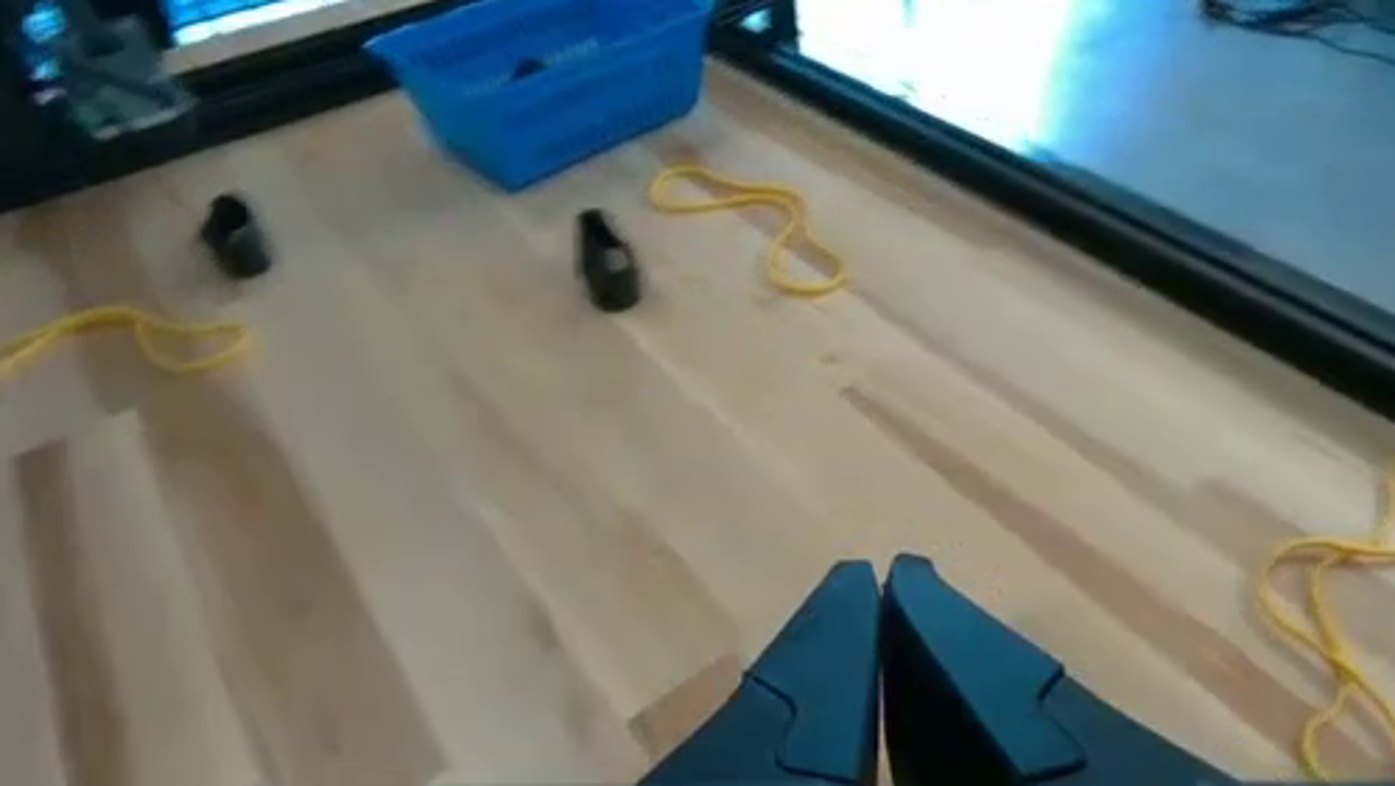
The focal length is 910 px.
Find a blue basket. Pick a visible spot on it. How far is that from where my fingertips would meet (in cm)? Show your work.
Where the fingertips would meet: at (888, 596), depth ≈ 10.9 cm
Blue basket: at (624, 51), depth ≈ 46.2 cm
Forward = object depth - fingertip depth = 46.2 - 10.9 = 35.3 cm
Right of the fingertips ≈ -10.0 cm
Down from the fingertips ≈ -21.7 cm
Straight-line distance = √(forward² + right² + down²) = √(35.3² + (-10.0)² + (-21.7)²) = 42.6 cm
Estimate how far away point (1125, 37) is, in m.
2.582
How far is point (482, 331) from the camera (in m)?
0.389
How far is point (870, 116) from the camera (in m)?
0.483
